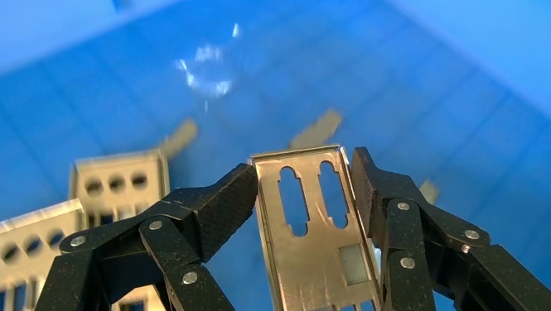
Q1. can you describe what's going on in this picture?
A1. a black two-fingered gripper is around a metal piece with slots in it, with more metal parts lying on a blue surface behind.

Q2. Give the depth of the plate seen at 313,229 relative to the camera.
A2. 15.1 centimetres

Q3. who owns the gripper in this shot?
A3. can't tell from the photo.

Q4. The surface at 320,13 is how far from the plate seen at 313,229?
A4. 22.9 centimetres

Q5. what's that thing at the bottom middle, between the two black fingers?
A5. it's a flat, shiny metal piece with cutouts in it.

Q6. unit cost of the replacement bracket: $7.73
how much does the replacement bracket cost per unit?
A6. it costs $7.73 per unit.

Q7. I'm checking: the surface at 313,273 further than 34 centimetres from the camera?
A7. nope

